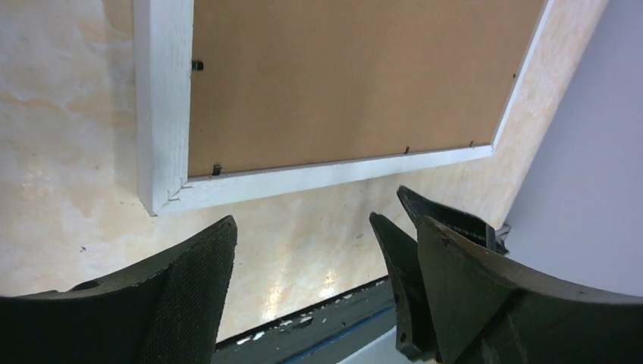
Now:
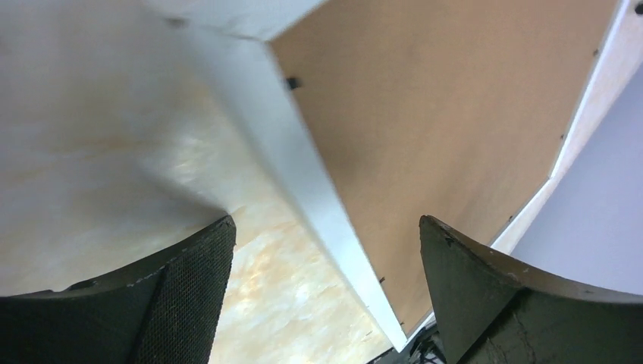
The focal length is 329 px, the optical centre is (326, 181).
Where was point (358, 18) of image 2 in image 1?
out of view
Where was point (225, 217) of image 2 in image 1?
on the gripper
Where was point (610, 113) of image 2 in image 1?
[599, 28]
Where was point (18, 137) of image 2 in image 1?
out of view
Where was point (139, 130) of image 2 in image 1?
out of view
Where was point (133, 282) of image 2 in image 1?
on the gripper
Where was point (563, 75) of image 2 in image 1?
out of view
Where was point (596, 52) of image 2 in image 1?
out of view
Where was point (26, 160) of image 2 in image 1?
out of view
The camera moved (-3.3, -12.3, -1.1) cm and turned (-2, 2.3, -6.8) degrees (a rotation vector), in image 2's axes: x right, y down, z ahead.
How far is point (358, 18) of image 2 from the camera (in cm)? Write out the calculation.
Match in image 1: out of view, so can't triangulate
Depth by eye ≈ 13.5 cm
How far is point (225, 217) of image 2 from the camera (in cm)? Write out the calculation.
Match in image 1: it moves with the camera, so can't triangulate
Depth by eye ≈ 14.3 cm
